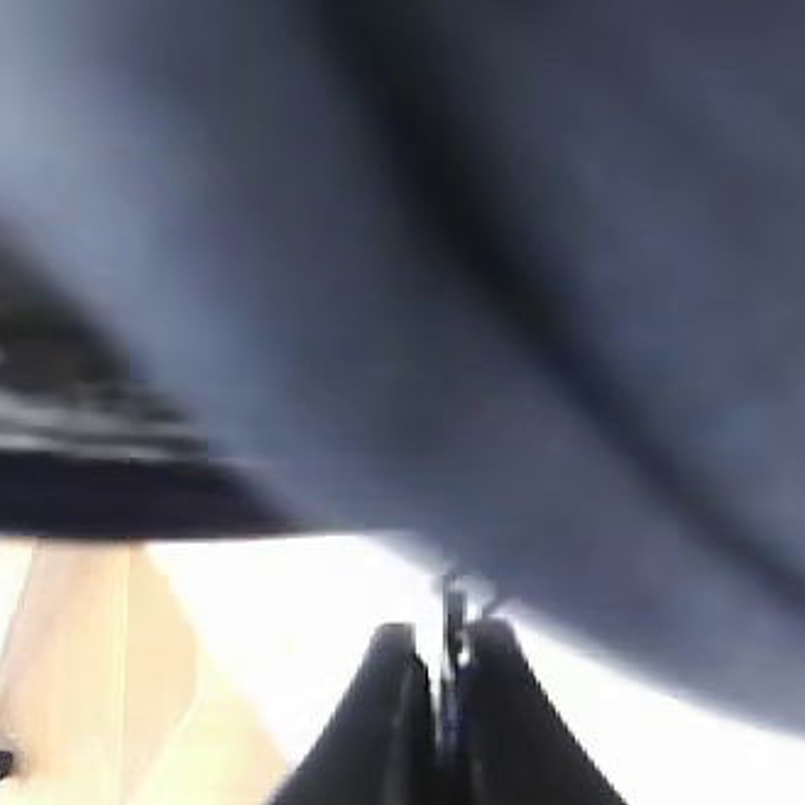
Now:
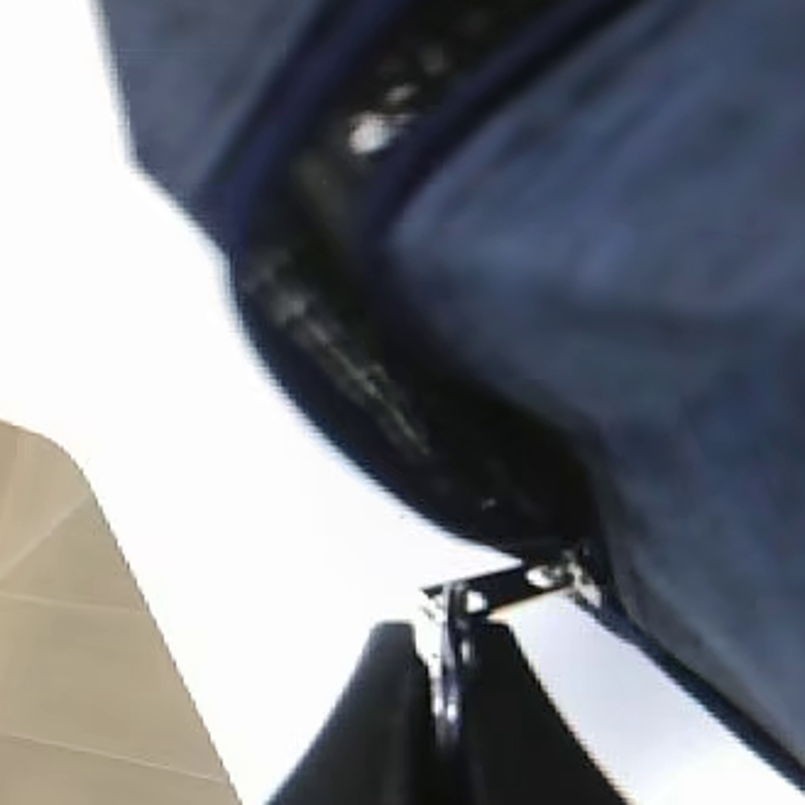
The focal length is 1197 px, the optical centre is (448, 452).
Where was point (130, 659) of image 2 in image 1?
hidden
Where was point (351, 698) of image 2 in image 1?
on the gripper
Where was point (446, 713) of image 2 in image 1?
moved
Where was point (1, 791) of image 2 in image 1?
out of view
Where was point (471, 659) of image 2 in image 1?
on the gripper
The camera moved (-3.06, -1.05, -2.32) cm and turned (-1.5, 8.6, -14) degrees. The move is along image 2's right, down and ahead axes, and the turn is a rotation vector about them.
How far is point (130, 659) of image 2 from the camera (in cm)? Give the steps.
Match in image 1: hidden, so can't triangulate
Estimated depth ≈ 134.3 cm
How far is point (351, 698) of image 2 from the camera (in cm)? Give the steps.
Match in image 1: it moves with the camera, so can't triangulate
Estimated depth ≈ 10.2 cm
